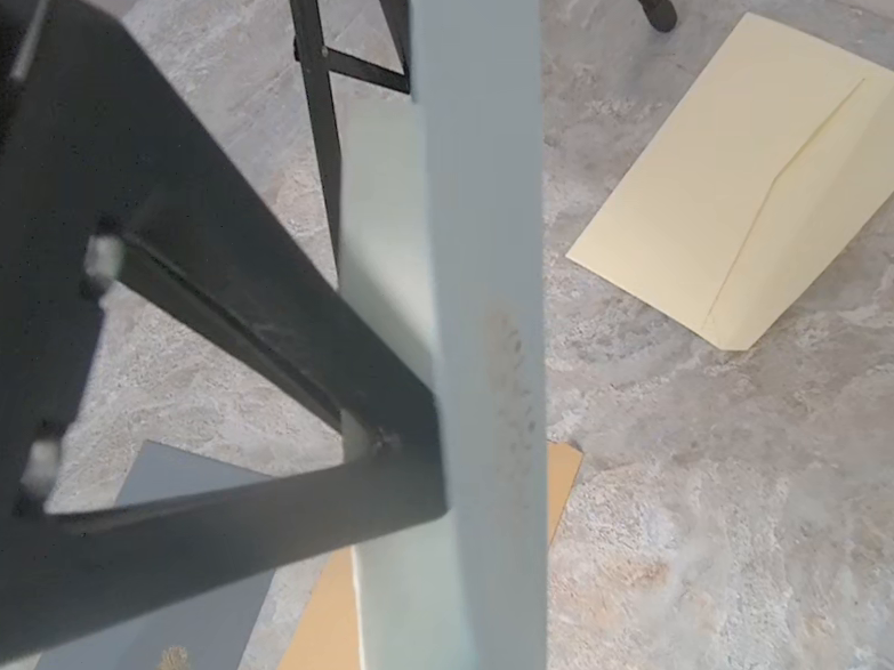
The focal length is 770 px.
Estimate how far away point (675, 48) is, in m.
0.539
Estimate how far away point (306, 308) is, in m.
0.106
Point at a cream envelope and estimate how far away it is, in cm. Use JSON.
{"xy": [771, 163], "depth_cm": 48.9}
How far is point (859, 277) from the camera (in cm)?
45.2
